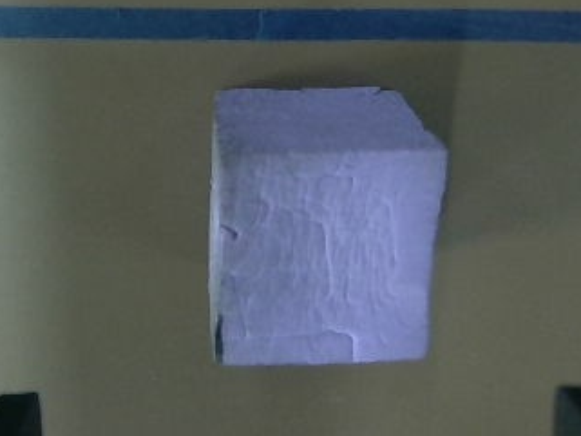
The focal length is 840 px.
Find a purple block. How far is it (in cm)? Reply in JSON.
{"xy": [326, 227], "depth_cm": 21.5}
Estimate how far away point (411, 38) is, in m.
0.261
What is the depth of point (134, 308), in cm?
28.5
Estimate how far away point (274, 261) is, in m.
0.216
